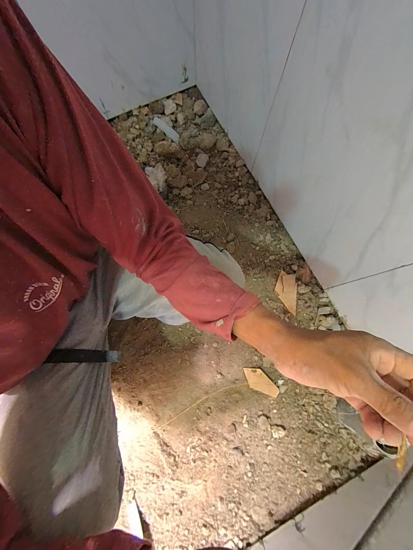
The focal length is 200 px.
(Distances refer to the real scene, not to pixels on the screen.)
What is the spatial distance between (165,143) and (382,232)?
804 millimetres

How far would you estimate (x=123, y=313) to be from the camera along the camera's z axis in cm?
43.1

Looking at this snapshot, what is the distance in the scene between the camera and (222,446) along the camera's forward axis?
554 millimetres

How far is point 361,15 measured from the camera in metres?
0.313

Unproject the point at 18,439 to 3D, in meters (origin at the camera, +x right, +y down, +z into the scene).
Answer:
(-0.268, 0.234, 0.283)

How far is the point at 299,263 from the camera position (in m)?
0.689

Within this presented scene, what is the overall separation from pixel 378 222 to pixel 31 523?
0.702 meters

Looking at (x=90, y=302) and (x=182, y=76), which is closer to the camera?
(x=90, y=302)

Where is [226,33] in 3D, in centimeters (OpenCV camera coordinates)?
(7.1, -87.5, 72.0)

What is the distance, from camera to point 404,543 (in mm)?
392

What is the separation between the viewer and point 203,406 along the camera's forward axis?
58.3 cm

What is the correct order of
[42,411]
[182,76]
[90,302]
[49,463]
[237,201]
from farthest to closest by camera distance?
[182,76] → [237,201] → [90,302] → [42,411] → [49,463]

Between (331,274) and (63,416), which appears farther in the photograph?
(331,274)

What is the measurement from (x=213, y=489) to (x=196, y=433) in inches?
5.60

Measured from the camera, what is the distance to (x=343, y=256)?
0.513m

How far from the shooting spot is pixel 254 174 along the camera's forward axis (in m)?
0.751

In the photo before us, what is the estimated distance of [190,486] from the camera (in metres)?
0.544

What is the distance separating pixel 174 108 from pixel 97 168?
3.068ft

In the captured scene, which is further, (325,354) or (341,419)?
(341,419)

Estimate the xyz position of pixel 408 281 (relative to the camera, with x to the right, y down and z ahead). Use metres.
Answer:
(0.404, 0.012, 0.398)

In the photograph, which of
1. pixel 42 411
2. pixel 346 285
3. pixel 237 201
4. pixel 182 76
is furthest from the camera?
pixel 182 76

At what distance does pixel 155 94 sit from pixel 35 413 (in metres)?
1.137

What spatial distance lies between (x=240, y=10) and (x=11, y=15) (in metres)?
0.904
